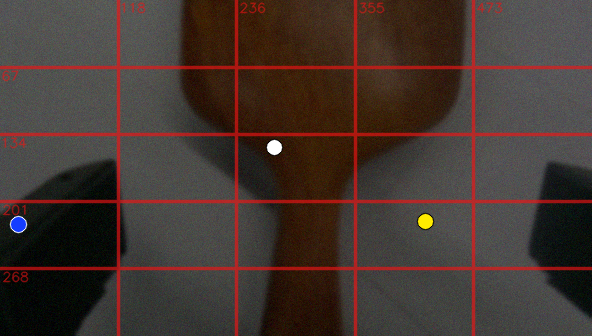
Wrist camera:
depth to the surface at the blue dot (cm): 6.3
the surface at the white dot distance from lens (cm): 11.0
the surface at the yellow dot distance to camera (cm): 13.8
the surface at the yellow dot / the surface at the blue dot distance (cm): 11.5
